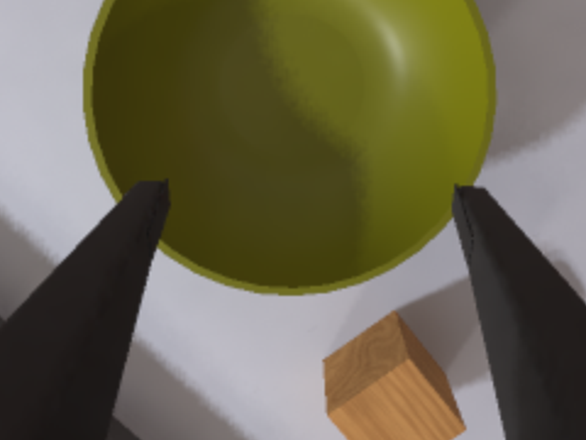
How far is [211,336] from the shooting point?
297mm

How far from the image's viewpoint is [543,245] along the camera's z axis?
11.14 inches

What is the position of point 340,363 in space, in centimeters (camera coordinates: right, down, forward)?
(2.0, 5.8, 28.9)

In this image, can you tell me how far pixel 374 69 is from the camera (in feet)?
0.83

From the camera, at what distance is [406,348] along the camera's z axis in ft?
0.87

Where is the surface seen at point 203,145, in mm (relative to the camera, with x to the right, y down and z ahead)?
(-34, -29, 261)

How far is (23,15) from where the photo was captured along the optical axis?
0.826 ft

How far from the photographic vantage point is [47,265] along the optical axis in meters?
0.29

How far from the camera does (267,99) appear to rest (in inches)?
10.16

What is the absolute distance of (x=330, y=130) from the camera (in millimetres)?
262
